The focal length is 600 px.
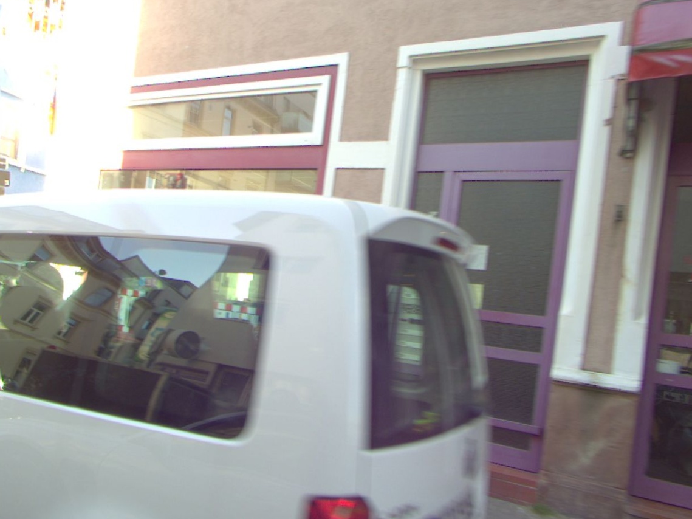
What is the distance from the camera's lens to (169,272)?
177 cm

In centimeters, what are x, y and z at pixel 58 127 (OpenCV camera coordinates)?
(-385, -169, 775)

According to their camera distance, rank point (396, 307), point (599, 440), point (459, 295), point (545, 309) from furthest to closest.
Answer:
point (545, 309) > point (599, 440) > point (459, 295) > point (396, 307)

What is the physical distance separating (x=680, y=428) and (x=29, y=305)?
674 cm

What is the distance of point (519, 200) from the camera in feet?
17.9

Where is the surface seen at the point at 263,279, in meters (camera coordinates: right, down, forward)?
(-0.20, 0.05, 1.46)

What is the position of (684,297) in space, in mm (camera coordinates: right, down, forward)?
(4413, 515, 8498)

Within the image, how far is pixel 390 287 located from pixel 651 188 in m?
3.97

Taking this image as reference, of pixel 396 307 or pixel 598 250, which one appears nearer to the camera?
pixel 396 307

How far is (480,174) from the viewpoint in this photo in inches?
221

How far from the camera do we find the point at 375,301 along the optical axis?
1.62 m

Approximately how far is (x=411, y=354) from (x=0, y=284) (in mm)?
1589

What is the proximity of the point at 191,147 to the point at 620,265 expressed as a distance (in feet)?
14.8

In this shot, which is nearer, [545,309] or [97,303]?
[97,303]

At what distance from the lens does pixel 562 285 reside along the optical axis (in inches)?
205

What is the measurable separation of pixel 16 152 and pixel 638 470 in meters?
23.5

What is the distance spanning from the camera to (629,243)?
4900 mm

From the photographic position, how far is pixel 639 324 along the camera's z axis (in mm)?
4830

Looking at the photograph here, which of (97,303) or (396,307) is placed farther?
(97,303)

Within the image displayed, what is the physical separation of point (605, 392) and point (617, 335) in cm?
43

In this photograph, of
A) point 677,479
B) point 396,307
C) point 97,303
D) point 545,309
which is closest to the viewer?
point 396,307

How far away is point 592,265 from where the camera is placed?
4995 millimetres

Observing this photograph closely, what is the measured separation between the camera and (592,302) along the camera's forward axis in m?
4.95
